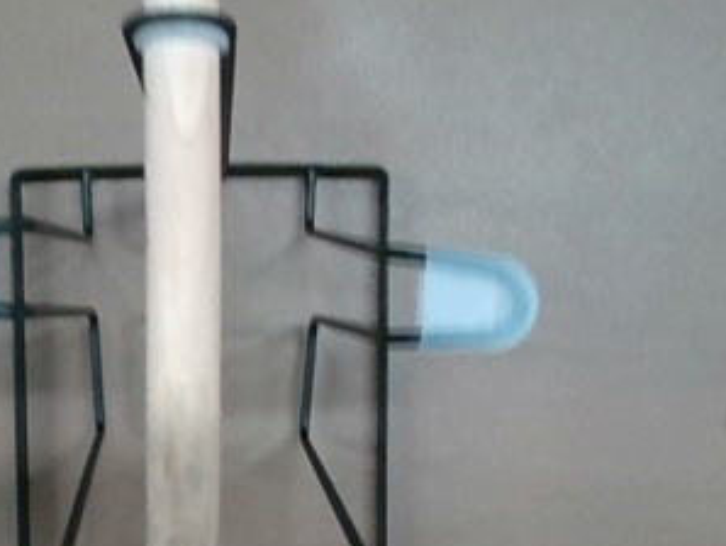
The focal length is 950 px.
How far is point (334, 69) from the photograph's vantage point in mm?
345

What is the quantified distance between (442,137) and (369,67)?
0.118 ft

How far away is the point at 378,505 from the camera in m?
0.34

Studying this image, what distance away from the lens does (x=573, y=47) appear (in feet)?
1.17

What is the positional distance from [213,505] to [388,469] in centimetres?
18.6

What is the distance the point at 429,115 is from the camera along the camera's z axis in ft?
1.15

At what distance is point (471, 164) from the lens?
1.150 ft

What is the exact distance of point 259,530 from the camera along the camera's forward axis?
333mm

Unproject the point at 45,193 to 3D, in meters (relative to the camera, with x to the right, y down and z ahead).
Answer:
(-0.113, -0.028, 0.329)

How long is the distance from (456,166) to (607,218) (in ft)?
0.19

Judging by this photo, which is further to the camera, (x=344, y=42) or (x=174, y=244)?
(x=344, y=42)

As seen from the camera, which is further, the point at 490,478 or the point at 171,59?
the point at 490,478

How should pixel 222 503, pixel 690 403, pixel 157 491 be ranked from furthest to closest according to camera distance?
pixel 690 403, pixel 222 503, pixel 157 491

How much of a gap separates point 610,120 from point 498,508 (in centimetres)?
14.4

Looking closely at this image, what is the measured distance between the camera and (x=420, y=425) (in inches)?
13.52

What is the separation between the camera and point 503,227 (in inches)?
13.82

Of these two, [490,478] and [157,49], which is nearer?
[157,49]

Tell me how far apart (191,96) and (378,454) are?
20.3 cm

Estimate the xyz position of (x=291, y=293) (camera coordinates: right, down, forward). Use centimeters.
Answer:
(-2.6, 0.8, 33.9)

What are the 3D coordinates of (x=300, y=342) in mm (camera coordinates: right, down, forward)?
(-23, 25, 339)

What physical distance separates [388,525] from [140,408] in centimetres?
10.0

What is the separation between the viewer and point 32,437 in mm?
324

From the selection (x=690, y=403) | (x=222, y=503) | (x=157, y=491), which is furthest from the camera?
(x=690, y=403)
